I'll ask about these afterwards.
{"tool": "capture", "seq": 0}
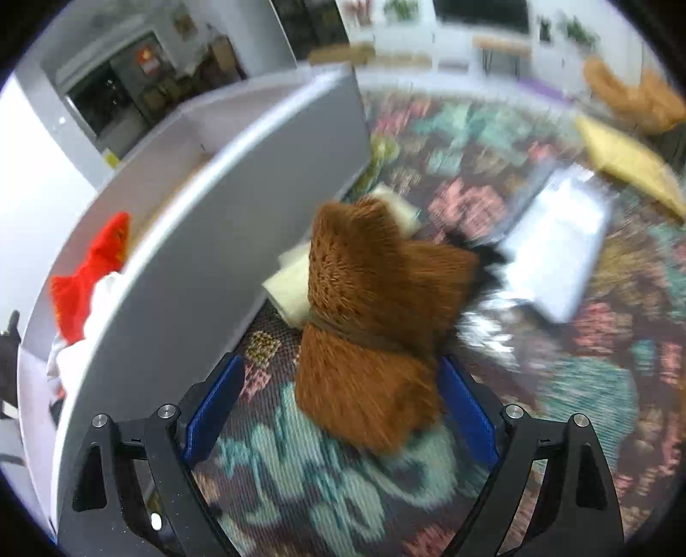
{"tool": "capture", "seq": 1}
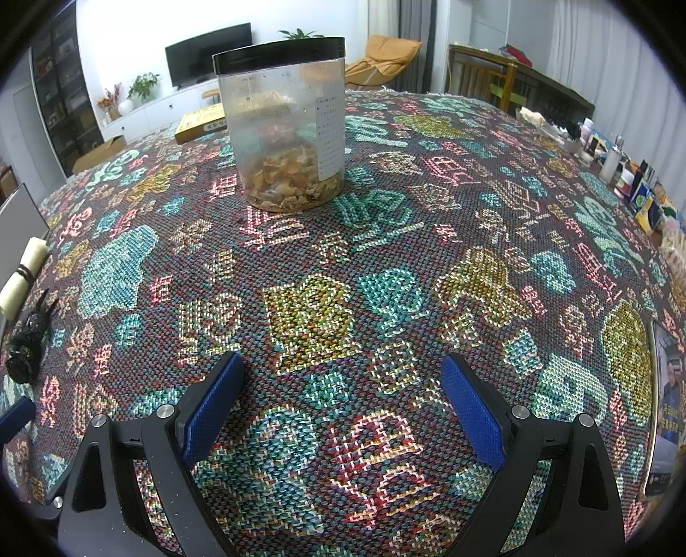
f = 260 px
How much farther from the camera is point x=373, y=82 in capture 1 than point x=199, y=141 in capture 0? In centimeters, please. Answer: 107
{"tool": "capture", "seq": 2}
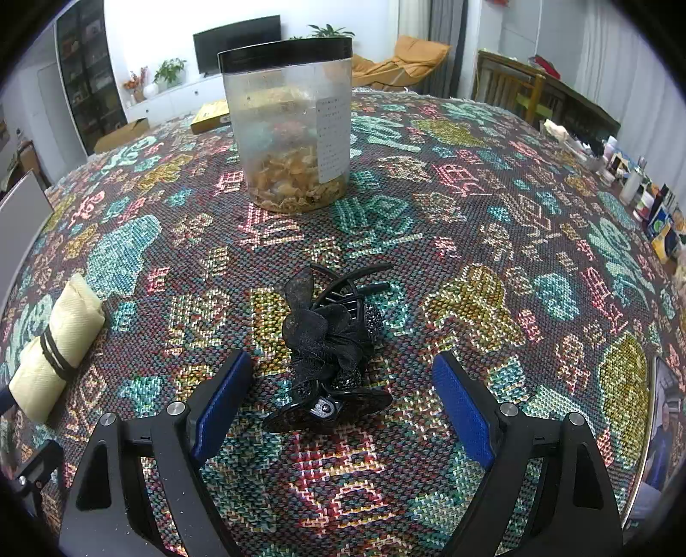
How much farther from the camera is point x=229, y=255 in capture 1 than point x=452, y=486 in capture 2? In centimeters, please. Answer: 8
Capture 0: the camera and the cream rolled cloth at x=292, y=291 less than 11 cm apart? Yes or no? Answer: No
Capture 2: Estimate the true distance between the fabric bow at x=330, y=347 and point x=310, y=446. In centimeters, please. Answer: 5
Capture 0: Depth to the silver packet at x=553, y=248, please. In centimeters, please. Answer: 14
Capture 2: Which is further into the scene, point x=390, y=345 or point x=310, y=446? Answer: point x=390, y=345
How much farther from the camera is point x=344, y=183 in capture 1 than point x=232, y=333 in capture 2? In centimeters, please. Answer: 8
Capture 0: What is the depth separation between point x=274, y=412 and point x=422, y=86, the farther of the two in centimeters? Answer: 17
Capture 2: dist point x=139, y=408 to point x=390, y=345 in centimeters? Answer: 14
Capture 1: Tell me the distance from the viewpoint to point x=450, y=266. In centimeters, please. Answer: 15
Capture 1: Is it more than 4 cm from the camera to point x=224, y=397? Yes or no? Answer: Yes
